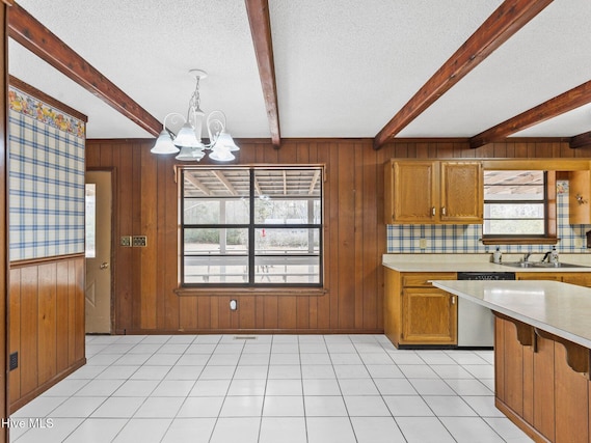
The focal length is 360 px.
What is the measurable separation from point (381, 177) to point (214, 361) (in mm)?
2752

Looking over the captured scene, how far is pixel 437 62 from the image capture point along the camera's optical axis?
2.35 m

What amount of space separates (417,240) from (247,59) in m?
2.98

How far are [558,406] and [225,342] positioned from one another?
3018 millimetres

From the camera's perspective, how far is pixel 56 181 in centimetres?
307

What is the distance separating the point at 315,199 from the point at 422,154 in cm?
139

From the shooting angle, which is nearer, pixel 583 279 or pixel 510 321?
pixel 510 321

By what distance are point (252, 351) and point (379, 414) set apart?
1.61 m

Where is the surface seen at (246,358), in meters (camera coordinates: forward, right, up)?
(3.55, -0.48, -1.34)

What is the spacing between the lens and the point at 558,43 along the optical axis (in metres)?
2.10

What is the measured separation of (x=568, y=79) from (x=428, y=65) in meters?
1.11

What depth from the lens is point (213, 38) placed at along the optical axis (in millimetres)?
2025

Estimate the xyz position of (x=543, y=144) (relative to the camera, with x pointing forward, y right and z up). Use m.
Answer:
(4.34, 2.93, 0.91)

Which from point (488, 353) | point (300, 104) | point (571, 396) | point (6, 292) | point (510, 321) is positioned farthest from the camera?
point (488, 353)

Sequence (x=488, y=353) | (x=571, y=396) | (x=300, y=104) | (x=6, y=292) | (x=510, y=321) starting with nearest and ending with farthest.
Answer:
(x=6, y=292) → (x=571, y=396) → (x=510, y=321) → (x=300, y=104) → (x=488, y=353)

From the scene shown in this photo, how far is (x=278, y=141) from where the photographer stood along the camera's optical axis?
401cm

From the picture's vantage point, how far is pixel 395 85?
9.01ft

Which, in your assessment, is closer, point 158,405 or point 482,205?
point 158,405

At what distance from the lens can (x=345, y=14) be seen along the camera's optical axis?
5.95ft

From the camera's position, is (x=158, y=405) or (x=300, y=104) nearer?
(x=158, y=405)

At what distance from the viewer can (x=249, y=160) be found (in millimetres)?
4373

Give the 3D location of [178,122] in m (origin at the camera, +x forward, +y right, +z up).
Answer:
(3.69, -1.19, 1.00)

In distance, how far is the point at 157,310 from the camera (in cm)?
433
